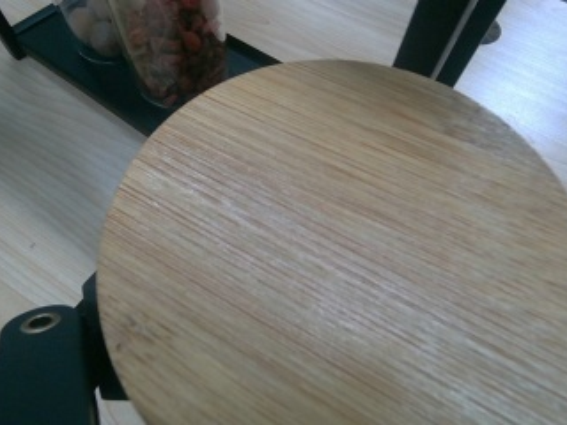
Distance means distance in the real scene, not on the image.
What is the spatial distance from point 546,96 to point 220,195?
0.33 metres

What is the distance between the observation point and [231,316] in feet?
0.20

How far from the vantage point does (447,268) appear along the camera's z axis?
62mm

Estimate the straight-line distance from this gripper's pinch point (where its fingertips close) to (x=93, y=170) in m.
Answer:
0.20

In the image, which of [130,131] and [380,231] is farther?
[130,131]

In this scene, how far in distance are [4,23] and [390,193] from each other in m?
0.33

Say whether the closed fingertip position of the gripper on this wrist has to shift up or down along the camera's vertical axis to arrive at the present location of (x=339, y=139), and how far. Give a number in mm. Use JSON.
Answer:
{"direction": "up", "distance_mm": 21}

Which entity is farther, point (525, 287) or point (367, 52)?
point (367, 52)

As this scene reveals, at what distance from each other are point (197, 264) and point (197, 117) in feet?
0.10

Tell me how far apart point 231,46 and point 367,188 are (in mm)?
253

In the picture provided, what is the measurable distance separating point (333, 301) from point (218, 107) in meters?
0.04

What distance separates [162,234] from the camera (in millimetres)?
67

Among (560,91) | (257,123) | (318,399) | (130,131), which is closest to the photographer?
(318,399)

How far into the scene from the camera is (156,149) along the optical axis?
7.5 cm

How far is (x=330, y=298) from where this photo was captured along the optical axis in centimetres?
6.1

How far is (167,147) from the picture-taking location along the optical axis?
75 millimetres

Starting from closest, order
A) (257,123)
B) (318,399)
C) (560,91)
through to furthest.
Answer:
(318,399)
(257,123)
(560,91)

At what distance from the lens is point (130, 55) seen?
0.758 ft

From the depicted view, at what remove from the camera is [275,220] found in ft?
0.22

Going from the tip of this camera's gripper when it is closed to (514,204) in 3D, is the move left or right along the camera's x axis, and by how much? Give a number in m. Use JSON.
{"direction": "right", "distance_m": 0.031}

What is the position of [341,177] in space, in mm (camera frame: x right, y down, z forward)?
(10, -6, 70)

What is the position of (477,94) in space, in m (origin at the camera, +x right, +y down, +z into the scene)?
(0.151, -0.092, 0.298)

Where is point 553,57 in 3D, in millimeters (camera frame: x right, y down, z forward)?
(227, -130, 321)

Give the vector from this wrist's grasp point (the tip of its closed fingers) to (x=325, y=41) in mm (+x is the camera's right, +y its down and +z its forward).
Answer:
(26, -150, 209)

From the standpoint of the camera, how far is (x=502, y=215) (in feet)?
0.21

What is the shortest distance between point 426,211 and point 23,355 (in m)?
0.07

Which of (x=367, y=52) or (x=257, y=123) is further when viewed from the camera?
(x=367, y=52)
